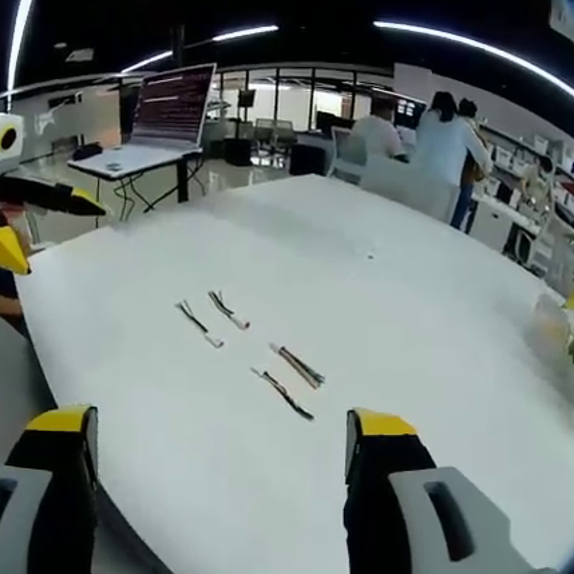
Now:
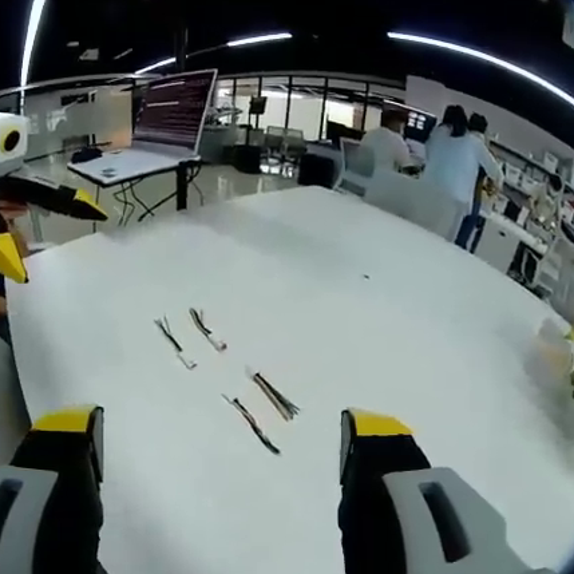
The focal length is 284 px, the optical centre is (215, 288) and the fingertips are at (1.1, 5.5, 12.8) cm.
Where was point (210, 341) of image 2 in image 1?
[233, 321]
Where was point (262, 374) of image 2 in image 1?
[287, 348]
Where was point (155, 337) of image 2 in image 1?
[178, 320]
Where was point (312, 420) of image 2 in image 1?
[335, 389]
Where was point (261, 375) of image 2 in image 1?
[286, 349]
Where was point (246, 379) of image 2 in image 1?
[272, 353]
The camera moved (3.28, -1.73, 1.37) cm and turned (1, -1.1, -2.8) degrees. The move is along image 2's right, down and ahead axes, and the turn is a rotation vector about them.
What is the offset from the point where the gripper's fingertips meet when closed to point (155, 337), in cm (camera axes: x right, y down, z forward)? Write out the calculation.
Same point in image 1: (178, 320)
Lens distortion: small
Without the rotation = (178, 320) rotated by (-1, 1.1, 2.8) degrees = (182, 323)
Shift in x = 182 - 155 = 27 px
Pixels from centre = 182 - 215 = -33 px
Depth = (focal length · move right - pixels from centre · move ahead) / shift = (284 · 3.28 - (-33) · 1.37) / 27 = (931.52 - (-45.21)) / 27 = 976.73 / 27 = 36.2 cm
Right of the camera ≈ -7.8 cm
Down from the camera ≈ 6.4 cm
Offset = (right, down, depth) - fingertips = (-7.8, 6.4, 36.2) - (1.1, 5.5, 12.8) = (-8.9, 0.9, 23.4) cm
Would closing now pinch that exact spot? no
